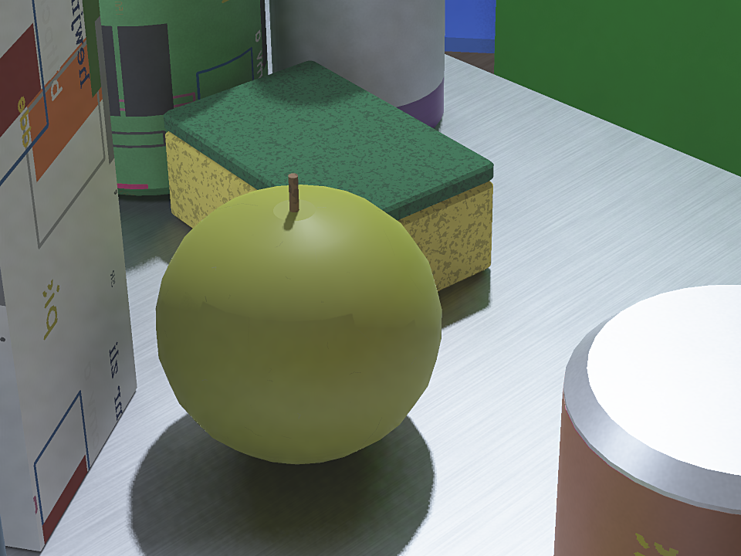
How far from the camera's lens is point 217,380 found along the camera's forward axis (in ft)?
1.536

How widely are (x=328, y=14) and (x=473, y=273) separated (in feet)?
0.357

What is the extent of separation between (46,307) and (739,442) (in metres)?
0.204

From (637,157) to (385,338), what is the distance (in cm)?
20.5

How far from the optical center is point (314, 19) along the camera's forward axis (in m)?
0.628

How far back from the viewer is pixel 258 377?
0.464m

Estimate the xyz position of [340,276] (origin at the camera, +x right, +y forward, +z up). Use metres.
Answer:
(-0.008, 0.465, 0.000)

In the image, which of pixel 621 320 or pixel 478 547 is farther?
pixel 478 547

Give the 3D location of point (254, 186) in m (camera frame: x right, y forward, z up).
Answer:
(-0.035, 0.562, 0.028)

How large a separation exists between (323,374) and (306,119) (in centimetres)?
14.6

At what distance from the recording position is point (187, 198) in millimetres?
599

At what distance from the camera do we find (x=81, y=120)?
46.6 centimetres

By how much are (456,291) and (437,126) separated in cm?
10.8

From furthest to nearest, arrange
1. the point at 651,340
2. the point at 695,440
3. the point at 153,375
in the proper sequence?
the point at 153,375 > the point at 651,340 > the point at 695,440

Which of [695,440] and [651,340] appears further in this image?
[651,340]

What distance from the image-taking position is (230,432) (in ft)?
1.569

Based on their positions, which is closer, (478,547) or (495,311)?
(478,547)

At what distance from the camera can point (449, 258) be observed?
56.8 centimetres

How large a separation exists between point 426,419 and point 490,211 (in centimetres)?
8.2

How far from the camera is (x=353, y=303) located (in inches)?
18.27

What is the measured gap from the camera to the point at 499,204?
61.8 centimetres

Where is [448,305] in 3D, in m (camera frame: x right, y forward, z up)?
(0.024, 0.568, -0.008)

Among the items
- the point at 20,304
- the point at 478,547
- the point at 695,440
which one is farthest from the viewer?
the point at 478,547
